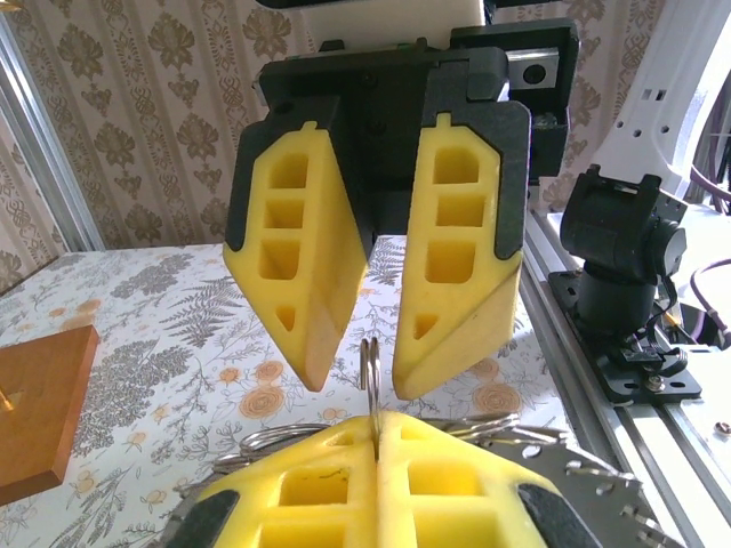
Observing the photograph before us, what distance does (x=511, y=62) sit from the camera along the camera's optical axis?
0.407 feet

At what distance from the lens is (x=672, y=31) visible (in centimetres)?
31.8

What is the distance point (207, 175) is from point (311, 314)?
2.244 feet

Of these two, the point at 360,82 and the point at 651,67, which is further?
the point at 651,67

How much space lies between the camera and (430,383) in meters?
0.101

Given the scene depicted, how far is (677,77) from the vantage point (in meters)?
0.316

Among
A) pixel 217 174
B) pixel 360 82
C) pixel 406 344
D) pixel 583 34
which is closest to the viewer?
pixel 406 344

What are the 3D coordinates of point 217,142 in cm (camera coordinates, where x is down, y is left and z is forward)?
(-20.6, 23.6, 68.9)

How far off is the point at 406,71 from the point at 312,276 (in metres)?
0.063

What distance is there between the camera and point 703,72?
1.009ft

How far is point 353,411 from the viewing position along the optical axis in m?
0.375

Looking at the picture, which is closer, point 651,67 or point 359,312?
point 651,67

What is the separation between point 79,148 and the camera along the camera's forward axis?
716mm

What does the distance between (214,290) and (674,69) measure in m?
0.527

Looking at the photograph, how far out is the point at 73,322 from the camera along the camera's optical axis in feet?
1.785

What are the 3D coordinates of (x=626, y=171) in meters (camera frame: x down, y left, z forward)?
(-0.080, -0.199, 0.342)

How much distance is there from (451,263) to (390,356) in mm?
338
